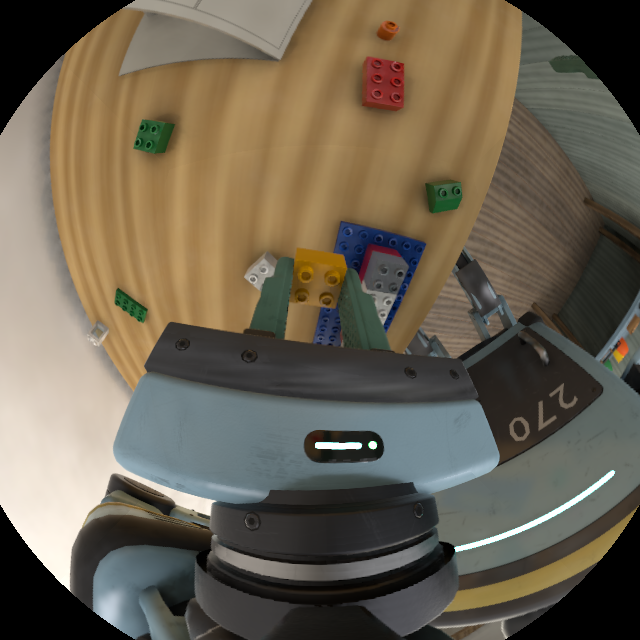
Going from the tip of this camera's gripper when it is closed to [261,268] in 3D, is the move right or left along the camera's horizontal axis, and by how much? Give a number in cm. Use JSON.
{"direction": "left", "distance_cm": 5.6}

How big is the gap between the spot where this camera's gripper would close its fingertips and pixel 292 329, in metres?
0.155

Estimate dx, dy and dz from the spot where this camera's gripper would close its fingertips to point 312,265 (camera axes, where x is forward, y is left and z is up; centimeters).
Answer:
(-2.1, 0.2, 0.1)

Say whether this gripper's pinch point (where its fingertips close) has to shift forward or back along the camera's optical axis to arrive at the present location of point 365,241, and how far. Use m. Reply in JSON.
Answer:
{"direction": "forward", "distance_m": 0.061}

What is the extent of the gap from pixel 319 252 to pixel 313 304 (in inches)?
1.36

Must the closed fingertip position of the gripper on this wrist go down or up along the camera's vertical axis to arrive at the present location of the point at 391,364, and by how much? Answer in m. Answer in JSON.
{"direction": "down", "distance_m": 0.045}

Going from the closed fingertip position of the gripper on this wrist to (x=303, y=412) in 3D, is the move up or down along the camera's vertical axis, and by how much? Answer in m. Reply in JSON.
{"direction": "down", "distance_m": 0.053}

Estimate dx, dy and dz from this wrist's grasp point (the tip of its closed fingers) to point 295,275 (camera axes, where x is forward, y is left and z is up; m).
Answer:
(-0.017, 0.012, -0.004)

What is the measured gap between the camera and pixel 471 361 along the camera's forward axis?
364mm

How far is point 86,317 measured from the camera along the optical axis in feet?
0.933

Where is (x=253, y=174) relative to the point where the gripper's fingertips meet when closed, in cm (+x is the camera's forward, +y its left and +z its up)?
(1.9, 5.9, 10.3)

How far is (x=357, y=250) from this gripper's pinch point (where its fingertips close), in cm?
8.8

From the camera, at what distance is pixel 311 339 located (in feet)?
1.010

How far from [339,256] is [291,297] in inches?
1.62

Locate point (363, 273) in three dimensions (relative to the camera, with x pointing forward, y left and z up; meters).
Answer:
(0.219, -0.044, 0.047)

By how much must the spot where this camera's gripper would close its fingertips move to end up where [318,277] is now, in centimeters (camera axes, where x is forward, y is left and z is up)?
(-1.6, -0.2, -0.5)

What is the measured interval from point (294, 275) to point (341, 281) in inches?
1.15

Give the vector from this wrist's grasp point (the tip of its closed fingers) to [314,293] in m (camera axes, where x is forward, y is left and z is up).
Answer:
(-0.008, 0.001, -0.014)

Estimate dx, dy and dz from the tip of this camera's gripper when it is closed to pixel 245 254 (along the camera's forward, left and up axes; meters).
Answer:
(0.073, 0.077, 0.039)

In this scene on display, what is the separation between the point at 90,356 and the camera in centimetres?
30.0
